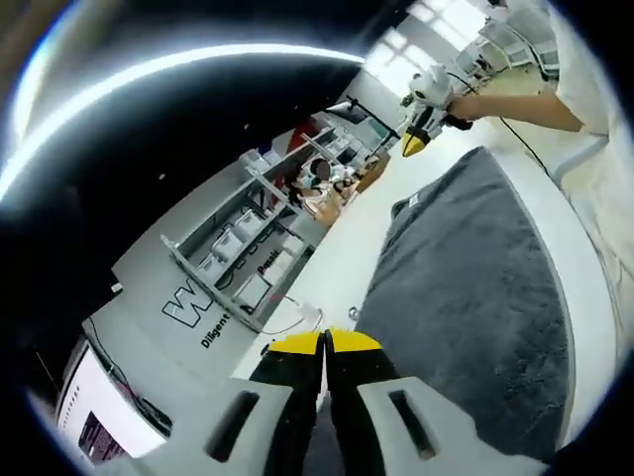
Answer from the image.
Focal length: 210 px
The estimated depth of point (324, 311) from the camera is 2 feet.
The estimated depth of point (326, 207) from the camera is 5 feet.
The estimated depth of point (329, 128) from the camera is 14 feet.
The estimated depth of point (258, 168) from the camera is 9 feet.
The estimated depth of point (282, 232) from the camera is 11 feet.
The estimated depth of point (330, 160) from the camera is 12 feet.
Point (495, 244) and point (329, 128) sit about 15 feet from each other.
